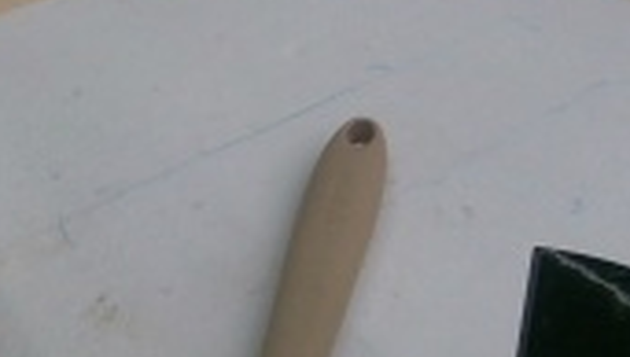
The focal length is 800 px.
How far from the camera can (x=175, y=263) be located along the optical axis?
247mm

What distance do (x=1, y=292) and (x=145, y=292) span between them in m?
0.045

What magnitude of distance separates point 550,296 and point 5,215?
0.667 feet

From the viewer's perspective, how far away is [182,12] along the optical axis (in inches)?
14.09

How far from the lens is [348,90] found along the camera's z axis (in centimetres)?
32.2

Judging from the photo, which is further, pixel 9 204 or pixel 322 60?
pixel 322 60

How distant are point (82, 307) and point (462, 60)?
0.185 m

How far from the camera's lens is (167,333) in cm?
22.7

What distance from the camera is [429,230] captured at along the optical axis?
10.53 inches

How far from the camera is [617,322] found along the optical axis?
90 millimetres

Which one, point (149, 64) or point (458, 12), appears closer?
point (149, 64)

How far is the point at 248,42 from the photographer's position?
34.4 cm

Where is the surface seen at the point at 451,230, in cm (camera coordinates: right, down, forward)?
(4.2, 1.7, 26.8)

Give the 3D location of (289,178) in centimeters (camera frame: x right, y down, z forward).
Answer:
(-1.0, 0.0, 28.1)

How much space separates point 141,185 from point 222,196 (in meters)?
0.028

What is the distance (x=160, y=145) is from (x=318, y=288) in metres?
0.094

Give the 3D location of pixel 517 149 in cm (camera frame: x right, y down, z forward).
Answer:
(6.8, -0.9, 30.1)

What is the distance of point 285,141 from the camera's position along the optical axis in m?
0.296

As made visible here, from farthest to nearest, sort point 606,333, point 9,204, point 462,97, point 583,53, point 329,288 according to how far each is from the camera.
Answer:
point 583,53 > point 462,97 > point 9,204 > point 329,288 > point 606,333

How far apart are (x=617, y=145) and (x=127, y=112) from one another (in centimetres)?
17.4

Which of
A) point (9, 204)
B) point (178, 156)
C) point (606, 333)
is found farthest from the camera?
point (178, 156)

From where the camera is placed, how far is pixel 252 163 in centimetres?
28.5
